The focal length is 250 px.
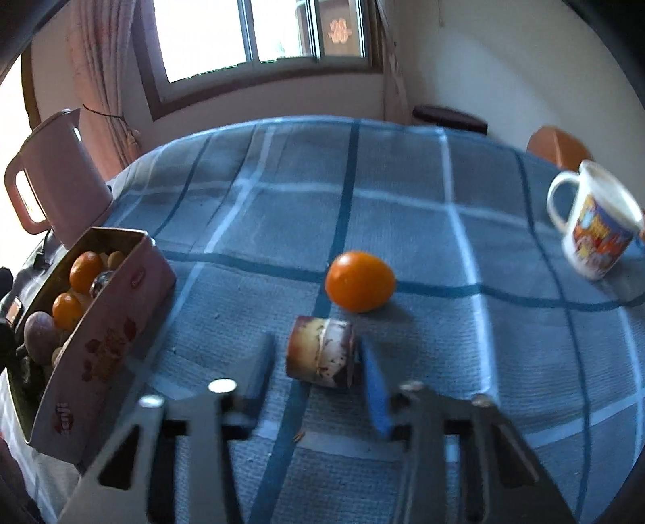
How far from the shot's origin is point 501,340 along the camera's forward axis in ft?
0.38

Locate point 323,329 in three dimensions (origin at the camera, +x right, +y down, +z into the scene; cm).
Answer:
(0.4, 2.4, 10.8)

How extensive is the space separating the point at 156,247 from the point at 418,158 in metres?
0.26

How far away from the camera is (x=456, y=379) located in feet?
0.36

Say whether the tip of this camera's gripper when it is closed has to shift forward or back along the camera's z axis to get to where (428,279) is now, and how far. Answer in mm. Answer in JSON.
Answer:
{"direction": "forward", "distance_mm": 28}

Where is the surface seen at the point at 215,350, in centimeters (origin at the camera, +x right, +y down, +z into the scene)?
(-6.0, 4.5, 13.7)

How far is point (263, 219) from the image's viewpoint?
8.47 inches

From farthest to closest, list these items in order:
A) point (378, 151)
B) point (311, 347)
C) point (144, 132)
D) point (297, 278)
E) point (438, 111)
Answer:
1. point (438, 111)
2. point (144, 132)
3. point (378, 151)
4. point (297, 278)
5. point (311, 347)

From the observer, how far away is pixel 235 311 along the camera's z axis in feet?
0.51

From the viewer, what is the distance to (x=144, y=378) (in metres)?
0.12

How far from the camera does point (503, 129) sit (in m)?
1.38

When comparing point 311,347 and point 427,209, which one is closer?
point 311,347

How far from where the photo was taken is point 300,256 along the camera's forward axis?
0.19m

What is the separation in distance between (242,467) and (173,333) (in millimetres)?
100

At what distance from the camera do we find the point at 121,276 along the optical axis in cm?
13.0

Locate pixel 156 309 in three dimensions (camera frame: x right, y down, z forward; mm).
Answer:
(-124, 26, 163)

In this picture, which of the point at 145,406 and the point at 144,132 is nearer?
the point at 145,406

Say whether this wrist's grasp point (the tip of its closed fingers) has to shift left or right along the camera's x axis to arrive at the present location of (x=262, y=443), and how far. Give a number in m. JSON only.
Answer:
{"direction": "left", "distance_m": 0.027}

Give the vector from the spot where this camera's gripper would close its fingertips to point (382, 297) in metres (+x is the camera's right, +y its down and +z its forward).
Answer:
(0.038, -0.024, 0.008)

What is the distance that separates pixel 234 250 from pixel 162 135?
1.09m

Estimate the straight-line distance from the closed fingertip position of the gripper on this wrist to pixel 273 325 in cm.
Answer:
3.3

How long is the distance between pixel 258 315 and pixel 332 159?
18.5 centimetres

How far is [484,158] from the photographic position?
0.20 meters

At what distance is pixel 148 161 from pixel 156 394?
0.38 m

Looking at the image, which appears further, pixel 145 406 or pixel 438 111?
pixel 438 111

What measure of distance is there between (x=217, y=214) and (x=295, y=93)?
1.43 m

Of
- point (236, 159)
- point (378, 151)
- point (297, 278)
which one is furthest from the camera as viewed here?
point (236, 159)
